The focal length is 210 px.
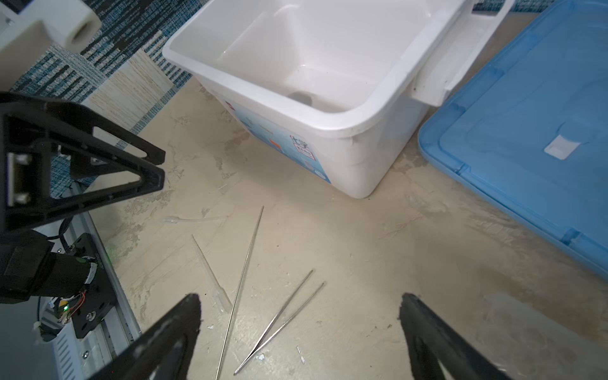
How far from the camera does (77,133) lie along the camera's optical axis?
0.127 m

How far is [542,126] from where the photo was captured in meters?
0.250

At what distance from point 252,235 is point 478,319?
0.899 ft

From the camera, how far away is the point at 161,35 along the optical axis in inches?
22.97

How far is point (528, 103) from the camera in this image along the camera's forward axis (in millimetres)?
266

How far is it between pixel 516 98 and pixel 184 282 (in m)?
0.515

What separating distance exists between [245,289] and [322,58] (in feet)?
1.324

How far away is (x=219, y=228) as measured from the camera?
34.7 cm

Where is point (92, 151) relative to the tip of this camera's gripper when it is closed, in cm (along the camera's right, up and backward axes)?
(-12.9, 7.2, -3.9)

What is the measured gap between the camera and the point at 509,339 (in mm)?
190

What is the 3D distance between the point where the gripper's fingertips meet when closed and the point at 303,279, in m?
0.186

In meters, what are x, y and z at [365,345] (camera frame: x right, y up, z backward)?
(0.067, -0.154, -0.222)

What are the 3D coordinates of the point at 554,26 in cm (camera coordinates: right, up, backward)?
(35.5, 21.0, -29.9)

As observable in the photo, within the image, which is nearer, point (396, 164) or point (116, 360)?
point (116, 360)

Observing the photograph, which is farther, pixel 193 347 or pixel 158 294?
pixel 158 294

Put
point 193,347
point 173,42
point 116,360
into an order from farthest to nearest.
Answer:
1. point 173,42
2. point 193,347
3. point 116,360

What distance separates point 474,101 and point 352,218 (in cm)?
22.3

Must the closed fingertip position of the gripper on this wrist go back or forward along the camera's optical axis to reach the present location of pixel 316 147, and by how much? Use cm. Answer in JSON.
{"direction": "forward", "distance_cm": 11.7}

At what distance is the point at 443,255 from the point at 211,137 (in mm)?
446

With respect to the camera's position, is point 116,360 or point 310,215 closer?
point 116,360

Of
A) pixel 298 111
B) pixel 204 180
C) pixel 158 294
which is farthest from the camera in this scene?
pixel 204 180

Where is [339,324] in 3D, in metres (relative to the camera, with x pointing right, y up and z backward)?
(0.043, -0.142, -0.238)

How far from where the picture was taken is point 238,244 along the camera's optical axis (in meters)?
0.323

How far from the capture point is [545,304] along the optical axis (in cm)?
19.3

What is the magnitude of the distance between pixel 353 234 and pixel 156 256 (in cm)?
33.2

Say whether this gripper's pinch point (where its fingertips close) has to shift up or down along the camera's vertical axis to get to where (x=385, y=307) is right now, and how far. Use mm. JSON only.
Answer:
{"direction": "down", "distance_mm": 70}

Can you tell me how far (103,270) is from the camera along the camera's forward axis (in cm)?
38.2
